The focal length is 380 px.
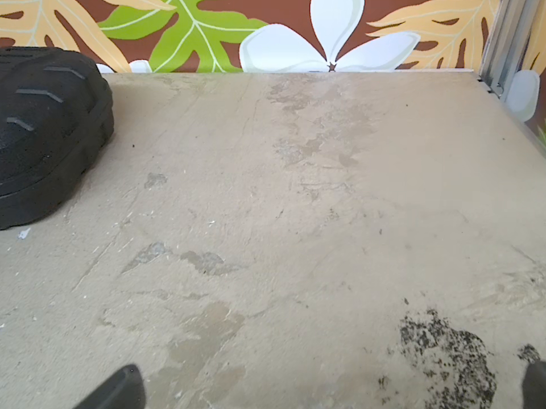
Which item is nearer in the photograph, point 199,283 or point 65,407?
point 65,407

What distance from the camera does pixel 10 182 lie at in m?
0.262

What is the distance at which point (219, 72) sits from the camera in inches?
17.41

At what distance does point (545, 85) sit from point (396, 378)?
1.141ft

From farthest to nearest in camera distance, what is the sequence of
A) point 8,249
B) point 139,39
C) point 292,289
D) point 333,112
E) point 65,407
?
point 139,39, point 333,112, point 8,249, point 292,289, point 65,407

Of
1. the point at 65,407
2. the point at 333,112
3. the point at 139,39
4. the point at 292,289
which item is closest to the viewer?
the point at 65,407

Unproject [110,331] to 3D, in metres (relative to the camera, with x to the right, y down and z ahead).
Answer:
(-0.087, 0.063, 0.234)

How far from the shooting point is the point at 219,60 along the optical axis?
473 millimetres

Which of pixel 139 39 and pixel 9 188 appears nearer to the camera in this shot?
pixel 9 188

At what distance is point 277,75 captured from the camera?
1.476ft

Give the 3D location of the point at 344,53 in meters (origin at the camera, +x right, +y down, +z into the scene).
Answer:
(0.090, -0.177, 0.456)

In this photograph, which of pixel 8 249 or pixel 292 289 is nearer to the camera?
pixel 292 289

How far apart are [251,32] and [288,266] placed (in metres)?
0.299

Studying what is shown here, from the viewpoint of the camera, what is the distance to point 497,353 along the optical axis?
0.678 ft

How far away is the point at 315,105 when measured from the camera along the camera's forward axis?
1.318 feet

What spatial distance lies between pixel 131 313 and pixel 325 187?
6.24 inches

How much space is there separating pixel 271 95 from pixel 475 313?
0.288 m

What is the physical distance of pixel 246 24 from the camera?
0.442 m

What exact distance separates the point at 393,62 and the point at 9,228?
16.18 inches

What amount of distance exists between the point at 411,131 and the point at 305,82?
5.51 inches

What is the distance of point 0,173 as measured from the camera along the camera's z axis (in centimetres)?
25.7

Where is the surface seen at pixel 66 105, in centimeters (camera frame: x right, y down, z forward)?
(-14.2, -6.6, 29.0)

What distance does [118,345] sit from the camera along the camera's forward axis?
0.748ft
